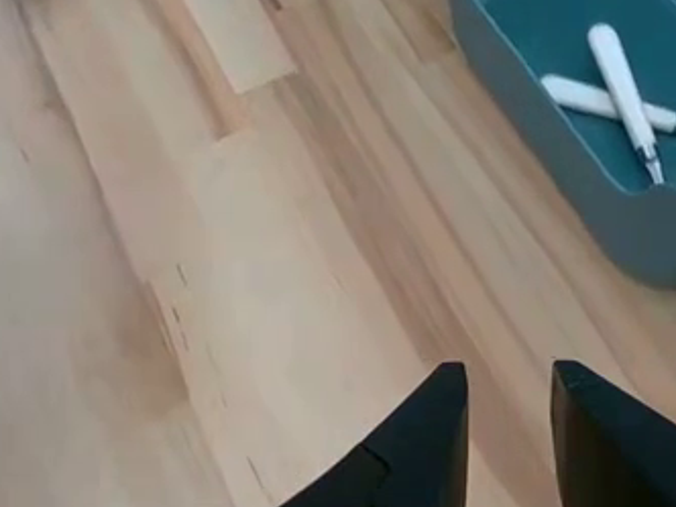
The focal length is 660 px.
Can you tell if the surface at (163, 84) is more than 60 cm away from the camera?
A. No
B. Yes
A
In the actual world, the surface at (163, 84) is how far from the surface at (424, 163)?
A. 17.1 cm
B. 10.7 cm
A
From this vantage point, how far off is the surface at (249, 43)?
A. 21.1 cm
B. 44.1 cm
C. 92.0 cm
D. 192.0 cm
B
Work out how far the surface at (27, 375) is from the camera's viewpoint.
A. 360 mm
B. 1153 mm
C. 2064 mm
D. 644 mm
A
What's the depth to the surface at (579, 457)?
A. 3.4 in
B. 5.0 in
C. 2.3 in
A
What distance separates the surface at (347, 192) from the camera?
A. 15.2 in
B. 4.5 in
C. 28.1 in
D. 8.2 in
A
